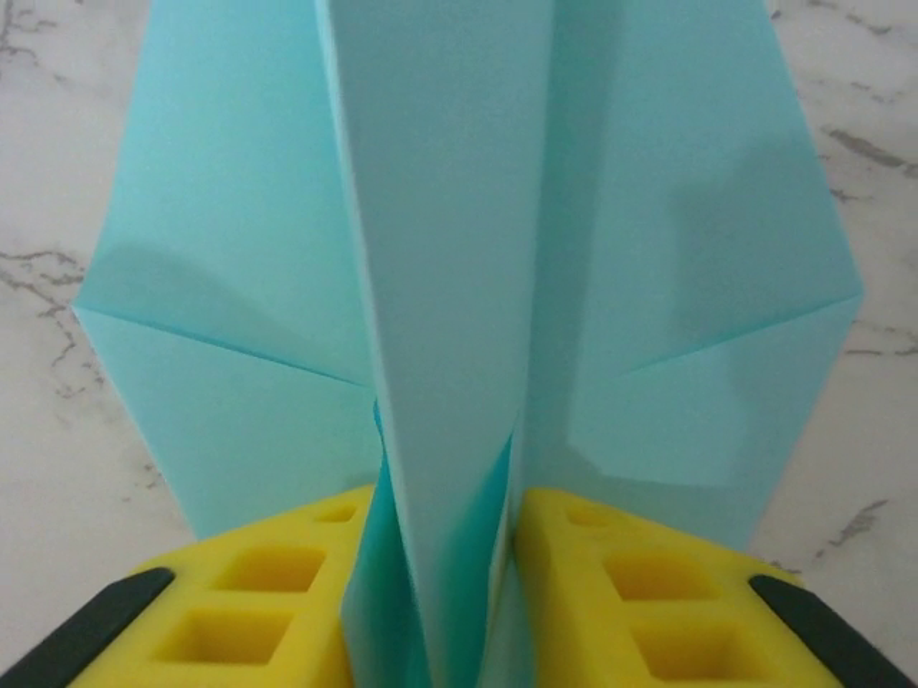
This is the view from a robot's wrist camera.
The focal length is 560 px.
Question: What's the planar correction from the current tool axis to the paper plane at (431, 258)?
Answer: Left: 0.5 cm, up: 4.4 cm

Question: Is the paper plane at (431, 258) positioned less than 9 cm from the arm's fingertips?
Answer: Yes

